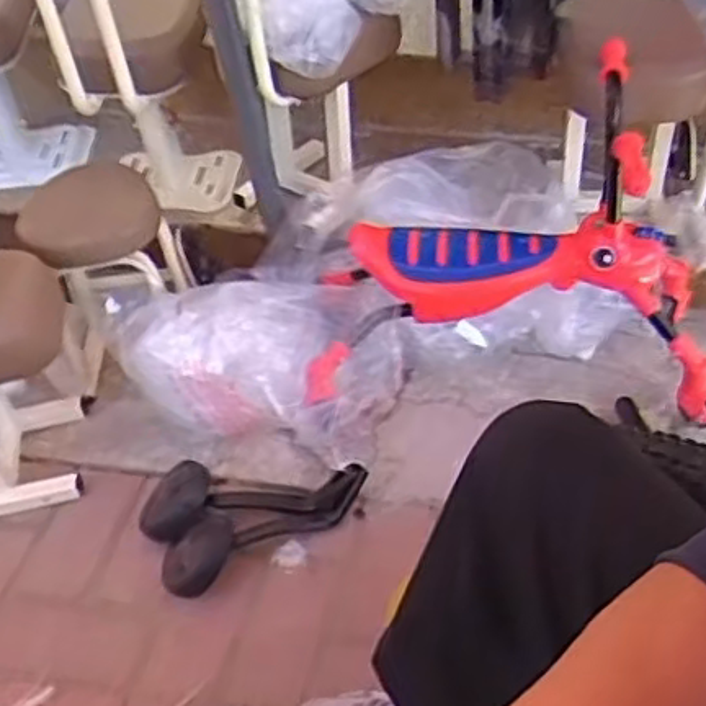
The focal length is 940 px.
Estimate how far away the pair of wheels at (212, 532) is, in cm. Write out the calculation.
Edges: (161, 573), (367, 469)
Real size ≈ 29.7 cm
Apparent size = √((367 - 161)² + (573 - 469)²) = 231 px
Distance = focal length · real size / apparent size = 940 · 29.7 / 231 = 120.9 cm
